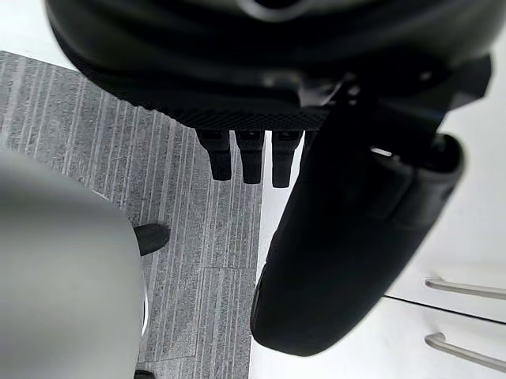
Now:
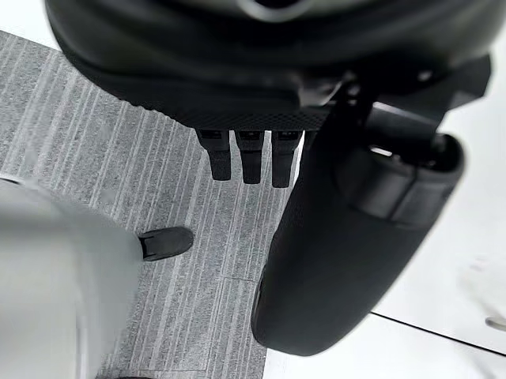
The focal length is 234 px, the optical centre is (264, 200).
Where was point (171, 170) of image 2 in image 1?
[138, 167]
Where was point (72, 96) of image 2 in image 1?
[20, 98]
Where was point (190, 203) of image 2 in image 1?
[161, 198]
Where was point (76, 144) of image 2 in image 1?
[31, 148]
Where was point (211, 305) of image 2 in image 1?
[194, 295]
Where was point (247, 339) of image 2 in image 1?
[232, 322]
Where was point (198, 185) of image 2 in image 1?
[168, 180]
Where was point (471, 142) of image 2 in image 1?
hidden
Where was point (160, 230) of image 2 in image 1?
[136, 229]
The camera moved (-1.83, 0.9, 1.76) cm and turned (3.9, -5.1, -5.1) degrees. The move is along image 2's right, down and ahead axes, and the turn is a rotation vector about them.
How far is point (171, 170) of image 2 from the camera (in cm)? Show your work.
Match in image 1: (138, 167)
Lens distortion: small
With the camera's turn undone = (138, 167) rotated by (-3.9, 5.1, 5.1) degrees = (167, 175)
Disparity in y = 175 - 170 = 5 px, too small to triangulate
Estimated depth ~ 58.3 cm
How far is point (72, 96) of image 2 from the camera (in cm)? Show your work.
Match in image 1: (20, 98)
Lens distortion: too large to triangulate
Estimated depth ~ 52.4 cm
